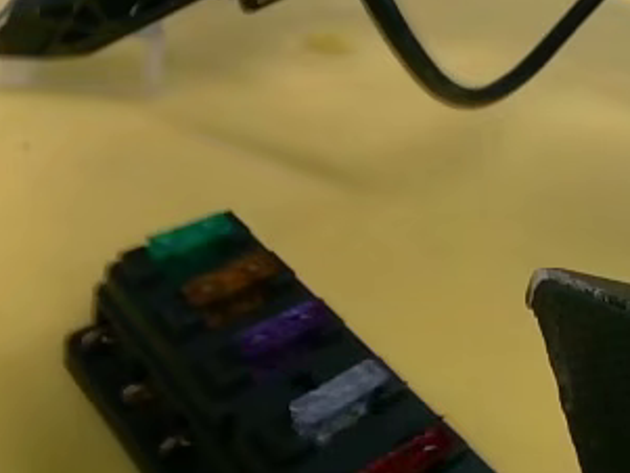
Tell me how far into the scene the spot at pixel [310, 457] sits, measured from the camera. In cm, please. Roughly is fine. Number only.
15
Tell me how far into the scene the spot at pixel [264, 381] sits, measured from the camera. In cm, please. Roughly is fine. Number only.
16
Tell me how far into the scene the spot at pixel [214, 120] sits, measured from the camera. In cm, please. Roughly is fine. Number only.
26
Tell me how far into the scene the spot at pixel [176, 342] sits, measured from the camera. In cm, please. Roughly is fine. Number only.
16
